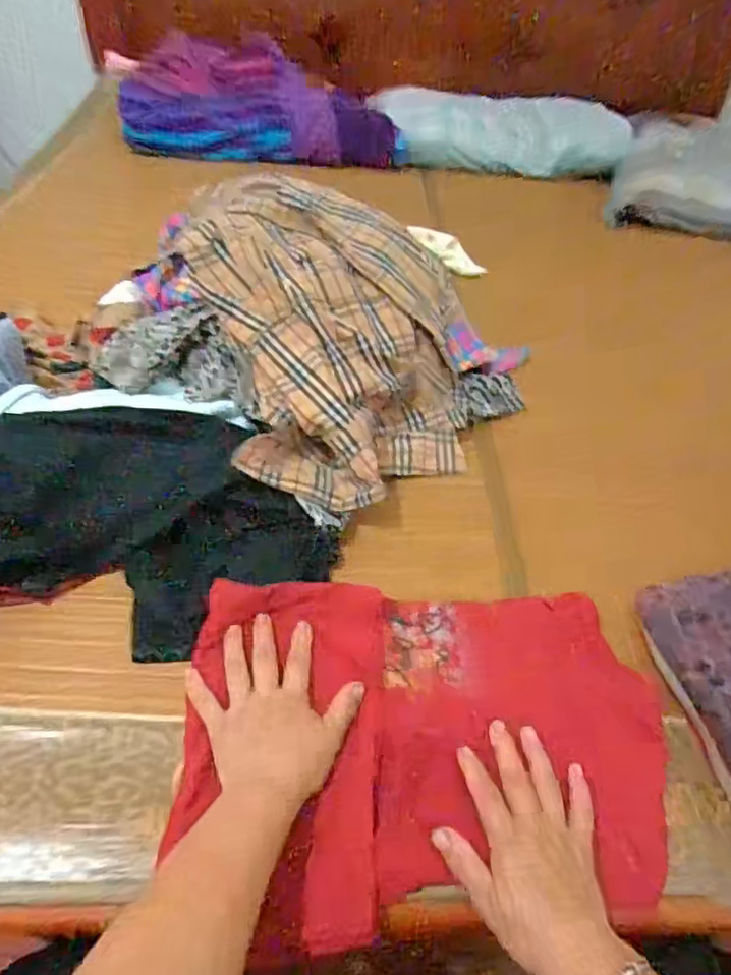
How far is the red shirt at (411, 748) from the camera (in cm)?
52.6
